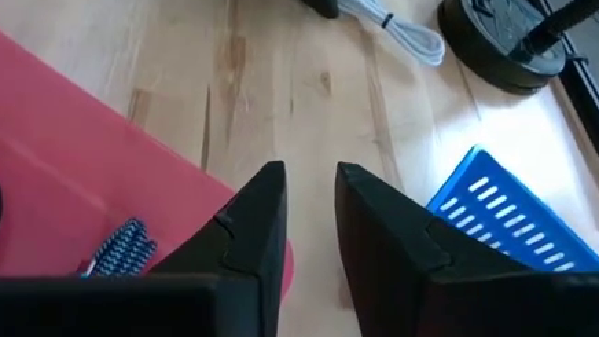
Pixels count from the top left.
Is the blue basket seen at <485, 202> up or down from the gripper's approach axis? down
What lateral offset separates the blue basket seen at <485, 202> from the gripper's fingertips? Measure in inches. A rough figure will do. right by 4
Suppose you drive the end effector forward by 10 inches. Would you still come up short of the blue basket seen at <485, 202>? no
